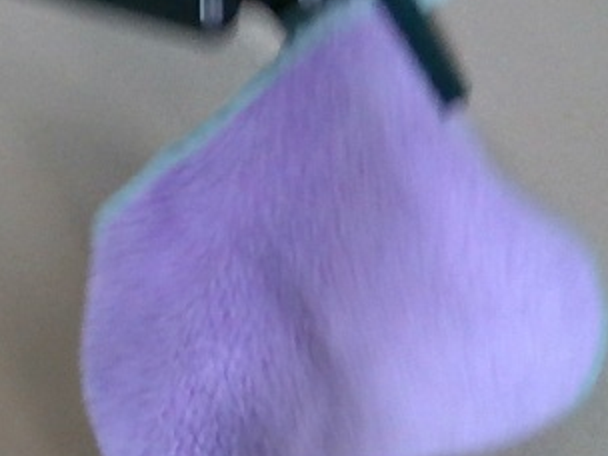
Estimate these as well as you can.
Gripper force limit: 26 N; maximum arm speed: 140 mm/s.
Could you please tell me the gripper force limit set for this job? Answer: 26 N
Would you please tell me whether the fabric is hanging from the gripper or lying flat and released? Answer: Hanging from the gripper
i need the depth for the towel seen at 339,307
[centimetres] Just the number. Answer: 19
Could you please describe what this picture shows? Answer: A fuzzy purple cloth with a light teal edge hangs from dark gripper jaws in front of a plain beige-grey surface.
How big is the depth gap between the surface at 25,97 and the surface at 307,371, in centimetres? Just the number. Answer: 28
